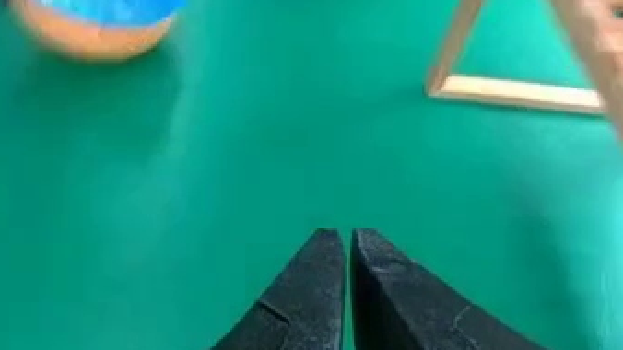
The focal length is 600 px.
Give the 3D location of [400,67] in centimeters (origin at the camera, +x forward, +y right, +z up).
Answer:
(50.2, 7.5, 9.0)

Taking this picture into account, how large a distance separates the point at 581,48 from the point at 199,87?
0.862ft

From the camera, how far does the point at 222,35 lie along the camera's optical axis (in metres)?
0.486

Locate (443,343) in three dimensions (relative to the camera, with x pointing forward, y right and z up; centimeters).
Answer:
(6.7, 1.5, -1.9)

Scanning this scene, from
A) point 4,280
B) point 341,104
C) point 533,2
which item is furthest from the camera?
point 533,2

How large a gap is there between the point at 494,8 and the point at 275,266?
14.91 inches

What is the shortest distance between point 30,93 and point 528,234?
1.161 ft

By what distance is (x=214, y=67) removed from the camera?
45.9 centimetres

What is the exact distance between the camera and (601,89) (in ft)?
0.888

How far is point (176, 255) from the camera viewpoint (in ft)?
1.140

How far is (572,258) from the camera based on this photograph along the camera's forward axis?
40.2 centimetres

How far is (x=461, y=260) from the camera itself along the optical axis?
0.385 m

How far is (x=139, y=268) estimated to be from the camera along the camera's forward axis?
0.338 meters

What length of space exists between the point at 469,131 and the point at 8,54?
0.348m

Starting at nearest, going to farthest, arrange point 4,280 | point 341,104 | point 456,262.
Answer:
1. point 4,280
2. point 456,262
3. point 341,104

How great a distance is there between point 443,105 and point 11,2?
323 mm

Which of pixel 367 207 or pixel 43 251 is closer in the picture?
pixel 43 251

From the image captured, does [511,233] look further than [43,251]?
Yes

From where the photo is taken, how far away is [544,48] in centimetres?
55.9

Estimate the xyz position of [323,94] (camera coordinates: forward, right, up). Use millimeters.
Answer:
(461, 9, 62)

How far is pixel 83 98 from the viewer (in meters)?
0.413

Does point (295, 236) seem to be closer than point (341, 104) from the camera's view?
Yes

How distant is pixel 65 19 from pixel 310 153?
188 mm
